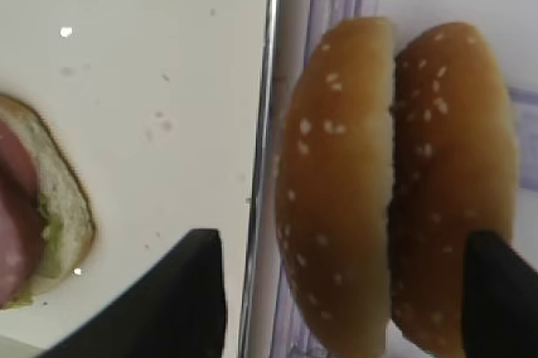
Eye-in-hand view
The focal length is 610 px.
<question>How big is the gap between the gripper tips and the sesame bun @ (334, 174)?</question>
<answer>roughly 2.0 centimetres</answer>
